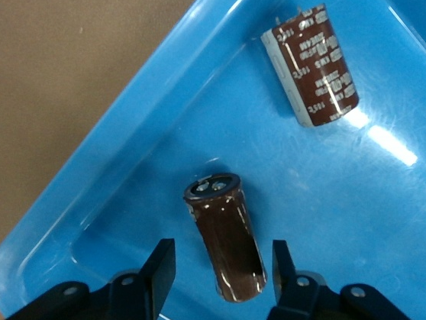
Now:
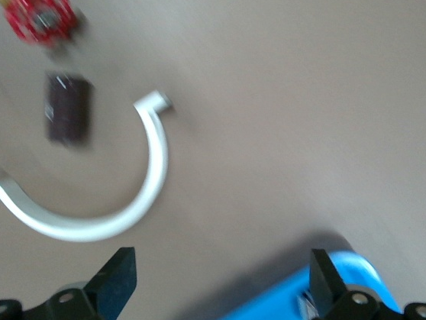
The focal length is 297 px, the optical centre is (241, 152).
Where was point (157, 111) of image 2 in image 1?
out of view
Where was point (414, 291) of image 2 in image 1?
out of view
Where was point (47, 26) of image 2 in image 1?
out of view
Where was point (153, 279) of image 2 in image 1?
out of view
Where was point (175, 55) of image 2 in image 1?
out of view
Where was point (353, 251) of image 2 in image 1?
out of view
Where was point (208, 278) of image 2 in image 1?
[56, 67]
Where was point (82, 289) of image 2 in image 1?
on the gripper
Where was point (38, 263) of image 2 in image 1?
out of view
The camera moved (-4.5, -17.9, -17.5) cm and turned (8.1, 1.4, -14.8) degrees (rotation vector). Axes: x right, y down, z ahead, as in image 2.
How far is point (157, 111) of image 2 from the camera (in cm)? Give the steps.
Same point in image 1: out of view, so can't triangulate
Estimated depth ~ 28.2 cm
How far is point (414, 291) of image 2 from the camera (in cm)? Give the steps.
Same point in image 1: out of view, so can't triangulate
Estimated depth ~ 33.4 cm
